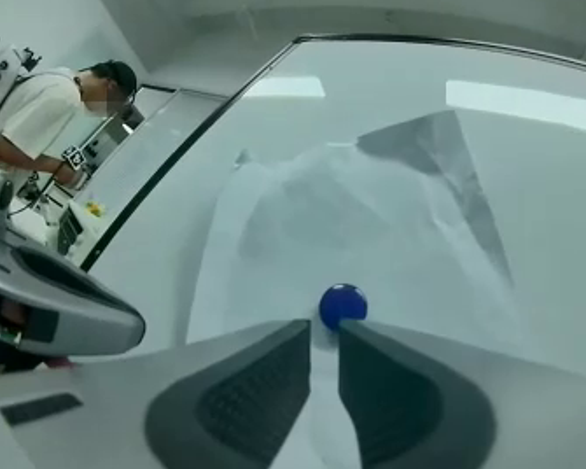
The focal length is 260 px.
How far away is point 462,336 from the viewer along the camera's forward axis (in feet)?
0.433

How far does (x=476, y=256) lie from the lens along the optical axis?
14.6 cm

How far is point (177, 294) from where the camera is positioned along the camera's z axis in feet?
0.702

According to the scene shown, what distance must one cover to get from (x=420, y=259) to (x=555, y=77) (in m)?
0.270

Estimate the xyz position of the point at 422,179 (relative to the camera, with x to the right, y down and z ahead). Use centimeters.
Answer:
(9.6, -3.9, 17.8)

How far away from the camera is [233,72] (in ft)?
6.825

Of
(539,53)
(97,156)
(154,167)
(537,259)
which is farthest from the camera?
(97,156)

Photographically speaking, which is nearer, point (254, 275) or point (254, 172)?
point (254, 275)

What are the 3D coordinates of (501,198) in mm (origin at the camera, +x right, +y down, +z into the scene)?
(149, -21, 155)

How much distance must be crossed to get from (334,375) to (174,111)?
251.0 centimetres

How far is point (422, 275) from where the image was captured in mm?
155

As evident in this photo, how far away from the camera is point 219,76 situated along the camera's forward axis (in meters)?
2.128

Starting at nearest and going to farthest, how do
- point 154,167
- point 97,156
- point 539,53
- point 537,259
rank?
point 537,259, point 539,53, point 154,167, point 97,156

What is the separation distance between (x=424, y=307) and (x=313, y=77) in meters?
0.289

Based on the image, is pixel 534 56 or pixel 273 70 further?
pixel 273 70

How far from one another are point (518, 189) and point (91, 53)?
4.131 metres

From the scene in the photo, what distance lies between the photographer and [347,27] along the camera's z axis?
1.935 m

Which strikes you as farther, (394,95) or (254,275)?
(394,95)

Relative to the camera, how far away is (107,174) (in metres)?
2.001

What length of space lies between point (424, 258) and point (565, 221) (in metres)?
0.110

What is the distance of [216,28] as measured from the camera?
2.806 metres

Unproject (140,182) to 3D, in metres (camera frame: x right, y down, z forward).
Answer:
(-1.104, -0.343, 1.764)

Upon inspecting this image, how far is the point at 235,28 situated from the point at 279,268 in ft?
11.529
